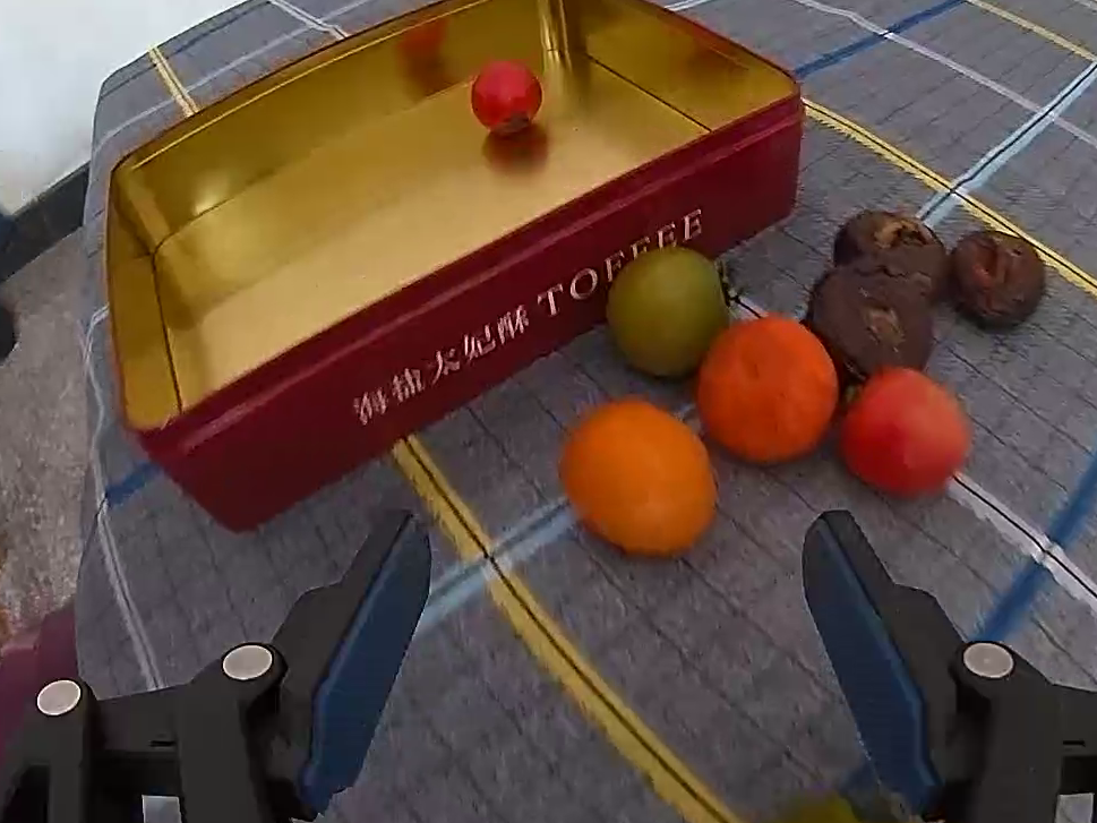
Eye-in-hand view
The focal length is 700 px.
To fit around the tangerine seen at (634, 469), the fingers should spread thirty-nine millimetres.
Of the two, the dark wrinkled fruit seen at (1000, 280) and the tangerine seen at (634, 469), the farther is the dark wrinkled fruit.
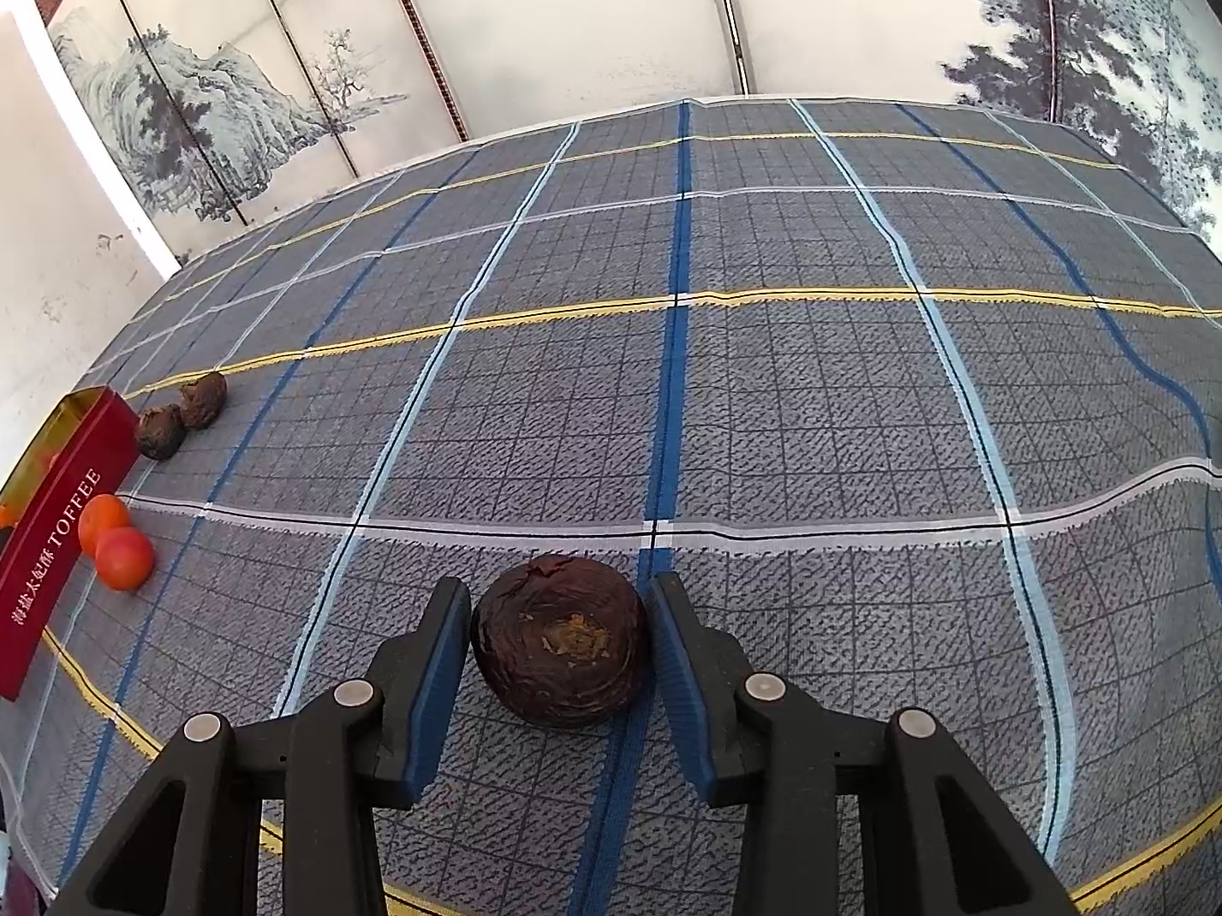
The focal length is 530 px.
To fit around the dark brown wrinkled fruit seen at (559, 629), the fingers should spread thirty-seven millimetres.
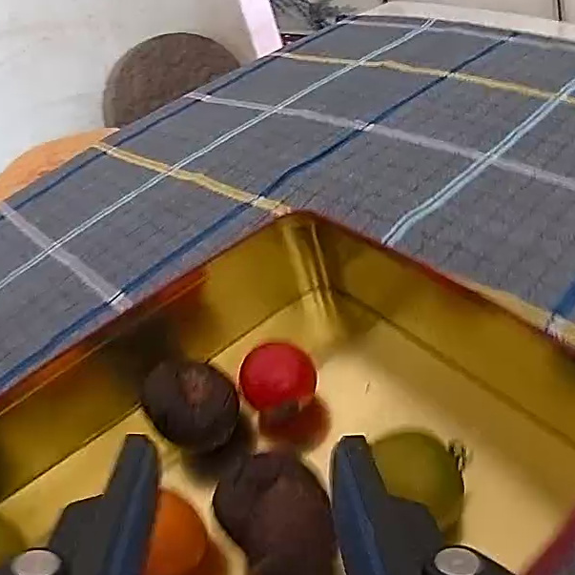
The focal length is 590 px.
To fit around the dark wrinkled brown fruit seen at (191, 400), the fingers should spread thirty-seven millimetres.
